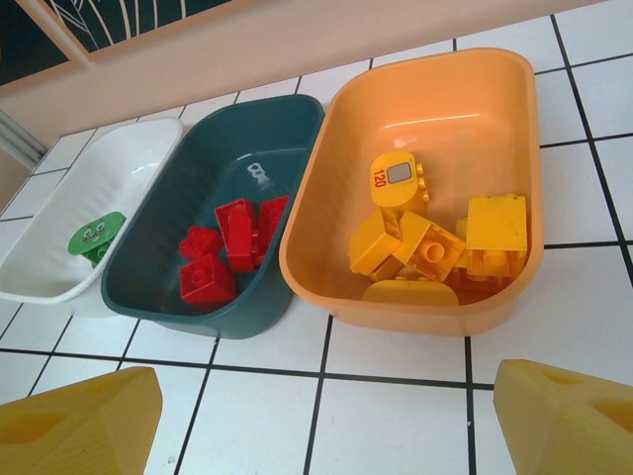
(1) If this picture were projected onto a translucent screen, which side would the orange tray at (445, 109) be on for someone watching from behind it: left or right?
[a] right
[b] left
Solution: b
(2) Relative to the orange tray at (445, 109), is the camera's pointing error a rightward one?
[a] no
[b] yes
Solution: a
